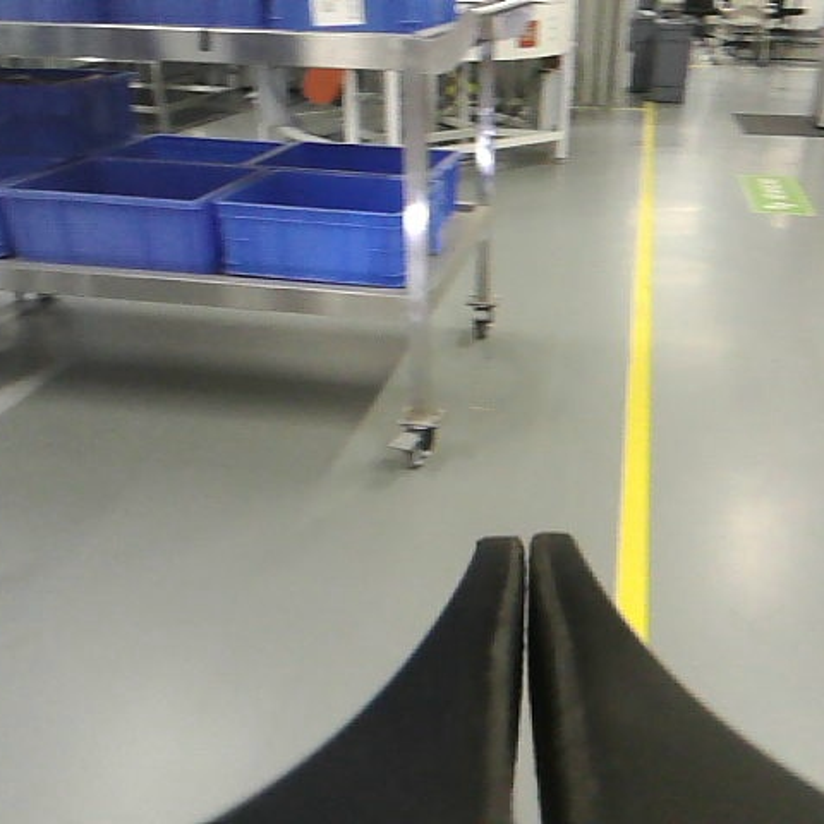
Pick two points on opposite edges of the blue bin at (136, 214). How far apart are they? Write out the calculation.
True span ~ 47.1 cm
Opposite edges: (6, 206), (215, 219)
Span in pixels = sqrt((215 - 6)**2 + (219 - 206)**2) = 209 px
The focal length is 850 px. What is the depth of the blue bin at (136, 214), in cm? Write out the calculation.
Distance = focal length * true span / span in pixels = 850 * 47.1 / 209 = 191.6 cm
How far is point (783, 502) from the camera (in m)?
1.833
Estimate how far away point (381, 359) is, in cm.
243.0
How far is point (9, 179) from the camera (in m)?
2.098
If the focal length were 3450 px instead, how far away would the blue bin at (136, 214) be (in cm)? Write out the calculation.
Distance = focal length * true span / span in pixels = 3450 * 47.1 / 209 = 777.5 cm
